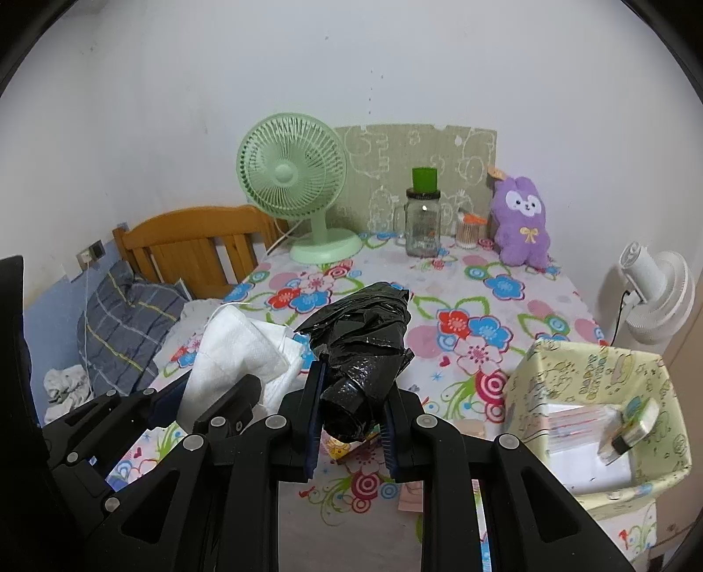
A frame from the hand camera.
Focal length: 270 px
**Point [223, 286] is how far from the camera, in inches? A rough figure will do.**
Roughly 37in

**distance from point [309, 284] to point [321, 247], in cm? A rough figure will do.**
Roughly 13cm

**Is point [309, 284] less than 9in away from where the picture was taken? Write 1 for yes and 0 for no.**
0

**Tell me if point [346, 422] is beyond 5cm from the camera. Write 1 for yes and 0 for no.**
1

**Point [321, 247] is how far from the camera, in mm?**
Roughly 606mm

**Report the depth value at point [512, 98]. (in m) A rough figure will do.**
Roughly 0.41m

